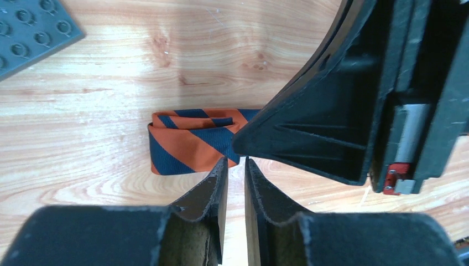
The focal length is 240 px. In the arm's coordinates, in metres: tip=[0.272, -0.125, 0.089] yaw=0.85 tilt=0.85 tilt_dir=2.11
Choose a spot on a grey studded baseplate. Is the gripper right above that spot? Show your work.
Grey studded baseplate: pixel (40, 30)
Where the gripper would land: (218, 152)
Error right in the image ~ -0.122 m
Error up in the image ~ 0.086 m
Image right, in the arm's axes = (cos(yaw), sin(yaw)) = (cos(0.85), sin(0.85)) = (0.660, 0.751)
Image up, in the arm's axes = (-sin(yaw), cos(yaw)) = (-0.751, 0.660)
Move = error right * image right + error up * image up = -0.122 * (0.660, 0.751) + 0.086 * (-0.751, 0.660) = (-0.145, -0.035) m
Target = tip + move = (0.272, -0.125) + (-0.145, -0.035) = (0.127, -0.160) m
Distance to move = sqrt((-0.145)**2 + (-0.035)**2) = 0.149 m
Lined up (within 0.02 m)? 0.149 >= 0.02, so no
